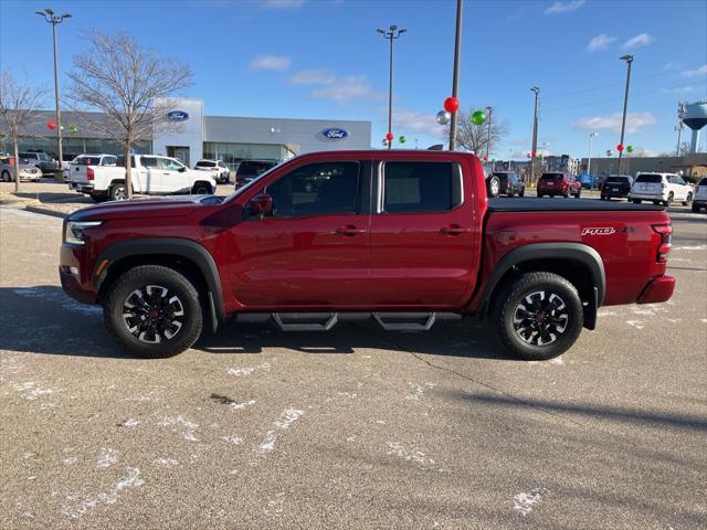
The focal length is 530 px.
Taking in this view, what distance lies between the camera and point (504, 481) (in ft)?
9.84

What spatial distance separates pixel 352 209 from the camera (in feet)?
15.2

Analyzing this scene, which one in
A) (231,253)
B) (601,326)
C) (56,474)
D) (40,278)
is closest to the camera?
(56,474)

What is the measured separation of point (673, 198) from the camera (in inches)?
1182

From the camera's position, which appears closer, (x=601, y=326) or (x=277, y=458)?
(x=277, y=458)

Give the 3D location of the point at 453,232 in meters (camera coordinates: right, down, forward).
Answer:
(0.87, -0.28, 4.64)

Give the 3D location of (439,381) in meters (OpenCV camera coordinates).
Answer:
(0.71, 0.97, 4.43)

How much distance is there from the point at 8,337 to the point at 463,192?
4.58m

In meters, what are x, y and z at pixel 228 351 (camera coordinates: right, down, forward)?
(-1.18, 0.81, 5.01)

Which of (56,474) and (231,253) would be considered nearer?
(56,474)

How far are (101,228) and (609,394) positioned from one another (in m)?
4.42

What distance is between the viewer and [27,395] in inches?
154

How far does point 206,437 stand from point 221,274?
1571 millimetres

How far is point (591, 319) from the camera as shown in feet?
16.6

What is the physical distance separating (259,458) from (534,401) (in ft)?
7.07

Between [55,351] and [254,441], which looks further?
[55,351]

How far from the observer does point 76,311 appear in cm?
617

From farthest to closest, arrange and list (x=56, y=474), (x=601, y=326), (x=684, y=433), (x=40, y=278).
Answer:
(x=40, y=278)
(x=601, y=326)
(x=684, y=433)
(x=56, y=474)

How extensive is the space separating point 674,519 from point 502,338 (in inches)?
90.1

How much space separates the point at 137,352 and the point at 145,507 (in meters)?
2.21

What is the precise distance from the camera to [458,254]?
469 cm

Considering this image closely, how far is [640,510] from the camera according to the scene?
277 centimetres

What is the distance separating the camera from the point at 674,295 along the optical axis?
787cm
